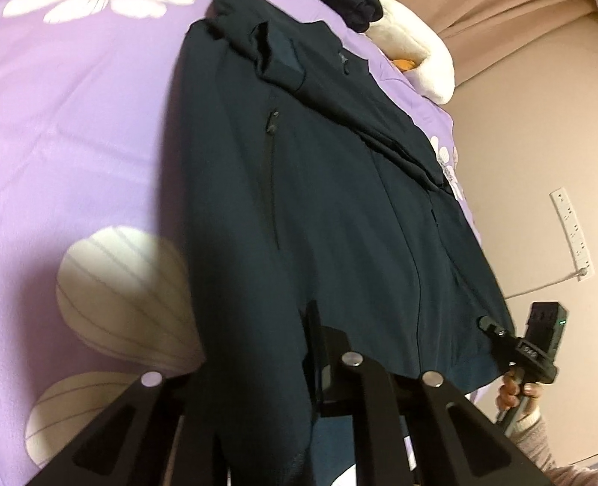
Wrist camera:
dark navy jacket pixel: <333, 183>
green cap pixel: no green cap visible
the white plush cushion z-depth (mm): 614
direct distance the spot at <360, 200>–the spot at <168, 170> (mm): 166
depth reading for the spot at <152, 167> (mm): 126
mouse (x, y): not in frame
